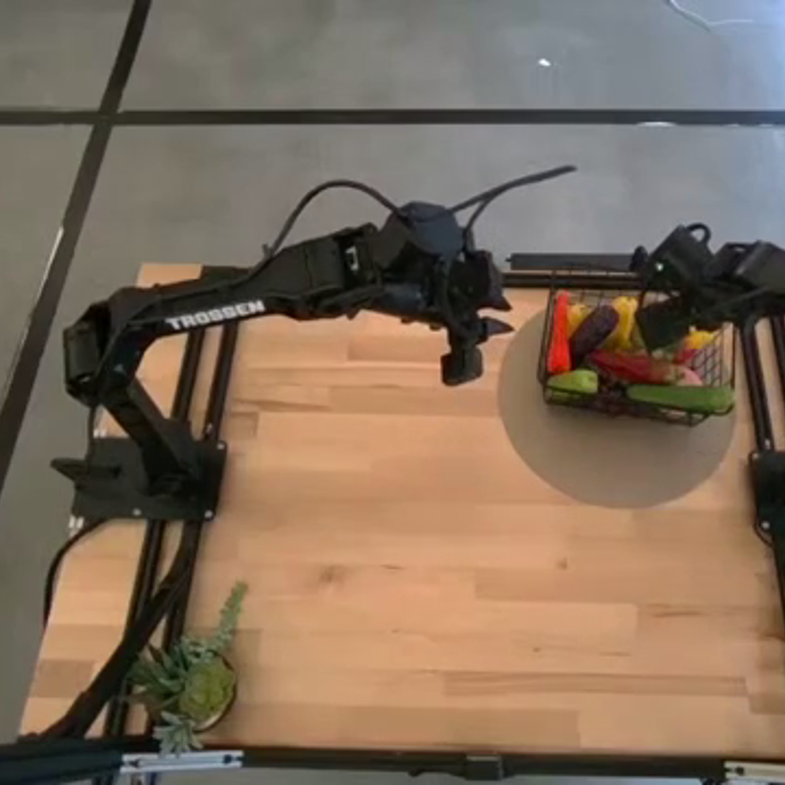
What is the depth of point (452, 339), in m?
0.79
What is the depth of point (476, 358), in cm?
75.9
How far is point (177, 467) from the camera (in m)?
0.91
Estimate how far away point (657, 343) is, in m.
0.95
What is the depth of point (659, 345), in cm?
95.0
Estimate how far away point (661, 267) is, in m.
0.85
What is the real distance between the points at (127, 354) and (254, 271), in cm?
14.5
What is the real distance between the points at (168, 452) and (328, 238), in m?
0.40
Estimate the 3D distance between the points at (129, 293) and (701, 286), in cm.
60.8
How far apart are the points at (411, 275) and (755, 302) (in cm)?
38.2
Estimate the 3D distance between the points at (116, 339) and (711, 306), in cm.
64.8
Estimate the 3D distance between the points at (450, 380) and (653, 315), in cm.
33.2
